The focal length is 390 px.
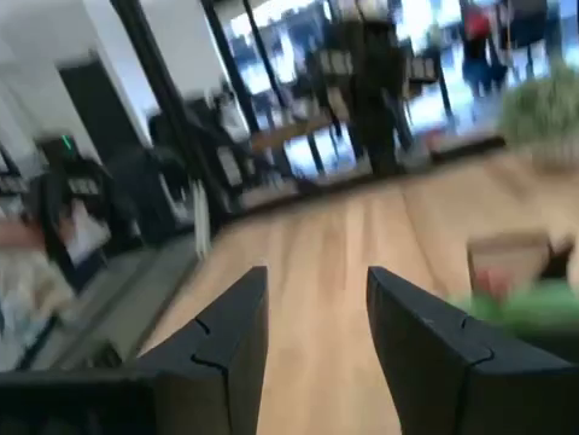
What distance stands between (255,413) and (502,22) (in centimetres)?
408.9

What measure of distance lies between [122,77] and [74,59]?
1.427ft

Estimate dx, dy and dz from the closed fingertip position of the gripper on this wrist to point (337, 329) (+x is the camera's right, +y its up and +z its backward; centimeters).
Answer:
(4.0, -9.9, -30.4)

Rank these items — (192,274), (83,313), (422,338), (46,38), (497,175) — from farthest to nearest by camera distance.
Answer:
(46,38)
(83,313)
(192,274)
(497,175)
(422,338)

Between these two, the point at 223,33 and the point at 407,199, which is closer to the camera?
the point at 407,199

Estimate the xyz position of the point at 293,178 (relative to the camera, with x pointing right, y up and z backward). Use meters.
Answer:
(0.009, 0.085, -0.854)

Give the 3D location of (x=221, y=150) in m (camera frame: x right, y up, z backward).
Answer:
(-0.144, 0.142, -0.832)

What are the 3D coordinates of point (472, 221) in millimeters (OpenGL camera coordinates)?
(238, -5, -510)

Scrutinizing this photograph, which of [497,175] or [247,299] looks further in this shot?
[497,175]

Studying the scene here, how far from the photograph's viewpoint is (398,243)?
1.723 feet

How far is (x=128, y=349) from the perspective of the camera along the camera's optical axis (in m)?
0.523

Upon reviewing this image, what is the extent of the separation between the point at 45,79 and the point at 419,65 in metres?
3.777

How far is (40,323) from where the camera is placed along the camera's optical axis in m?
2.682

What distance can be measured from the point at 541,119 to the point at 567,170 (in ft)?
0.267

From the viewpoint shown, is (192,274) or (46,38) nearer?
(192,274)

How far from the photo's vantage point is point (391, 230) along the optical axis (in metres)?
0.568

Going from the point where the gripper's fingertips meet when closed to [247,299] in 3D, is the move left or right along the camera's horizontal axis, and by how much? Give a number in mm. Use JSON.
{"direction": "left", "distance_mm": 19}

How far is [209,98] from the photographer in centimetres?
231.9

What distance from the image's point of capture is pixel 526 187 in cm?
53.8

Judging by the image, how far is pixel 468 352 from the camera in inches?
2.42

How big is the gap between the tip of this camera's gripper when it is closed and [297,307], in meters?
0.379

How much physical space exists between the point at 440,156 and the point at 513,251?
49.1 centimetres

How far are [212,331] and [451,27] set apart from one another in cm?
400.7

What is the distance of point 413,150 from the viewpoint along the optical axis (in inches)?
29.96

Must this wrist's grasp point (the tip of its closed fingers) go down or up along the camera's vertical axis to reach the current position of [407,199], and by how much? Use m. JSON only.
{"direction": "up", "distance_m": 0.047}

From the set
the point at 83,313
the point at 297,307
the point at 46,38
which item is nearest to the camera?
the point at 297,307

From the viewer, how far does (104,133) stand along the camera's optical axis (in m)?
3.523
